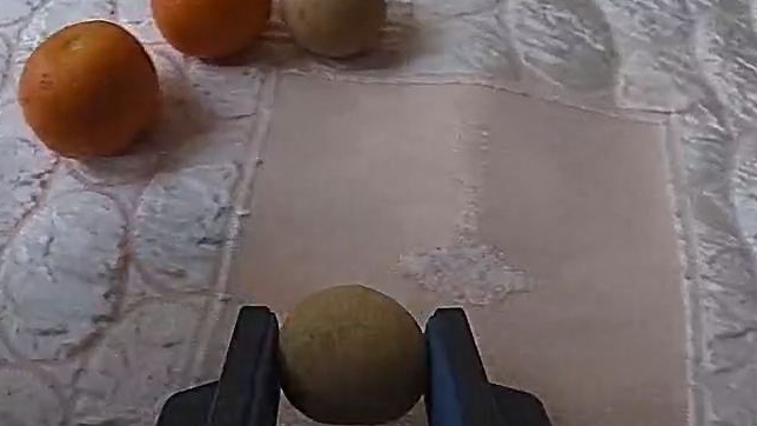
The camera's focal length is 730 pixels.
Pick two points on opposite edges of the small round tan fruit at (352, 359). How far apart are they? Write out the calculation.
Actual size ≈ 2.3 cm
Edges: (352, 285), (352, 425)
Size in the image = 425 − 285 = 140 px
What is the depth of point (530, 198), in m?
0.161
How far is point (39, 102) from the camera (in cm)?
16.0
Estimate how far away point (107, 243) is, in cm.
15.9
